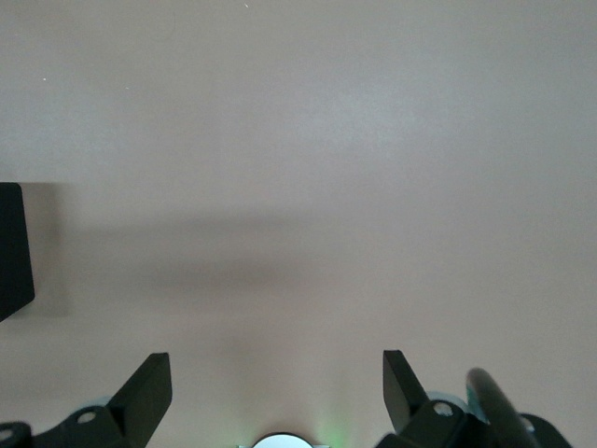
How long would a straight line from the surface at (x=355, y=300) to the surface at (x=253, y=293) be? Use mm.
189 mm
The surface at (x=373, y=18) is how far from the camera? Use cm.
57 cm
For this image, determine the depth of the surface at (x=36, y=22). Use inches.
23 in
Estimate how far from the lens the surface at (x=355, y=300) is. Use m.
0.66 m
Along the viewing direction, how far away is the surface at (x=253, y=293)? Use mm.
666 mm
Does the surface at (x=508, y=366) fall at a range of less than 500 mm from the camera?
nope
